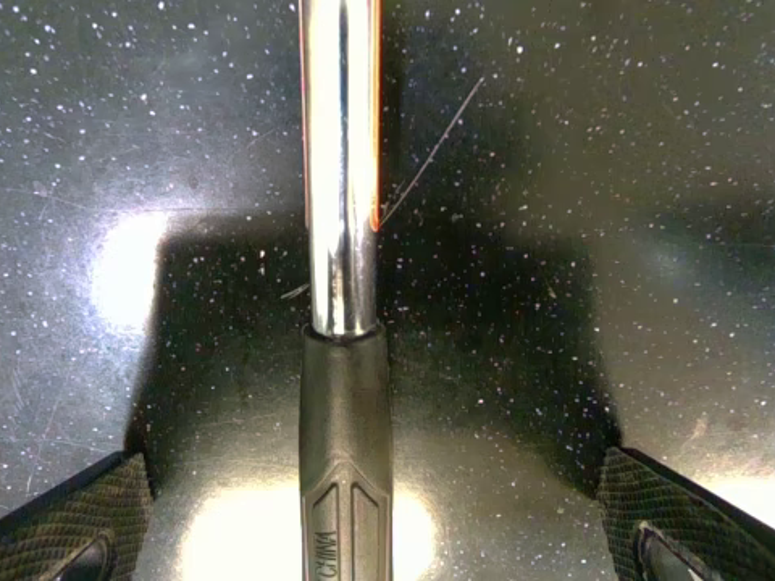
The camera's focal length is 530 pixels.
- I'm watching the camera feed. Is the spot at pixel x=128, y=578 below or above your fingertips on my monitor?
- In the image, the spot at pixel x=128, y=578 is below the fingertips.
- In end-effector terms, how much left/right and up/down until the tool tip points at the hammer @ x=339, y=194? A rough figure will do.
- The move is 0 centimeters to the left and 5 centimeters up.
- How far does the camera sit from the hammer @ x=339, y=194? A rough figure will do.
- Estimated at 7 centimeters.
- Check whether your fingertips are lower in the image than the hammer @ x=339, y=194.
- Yes.
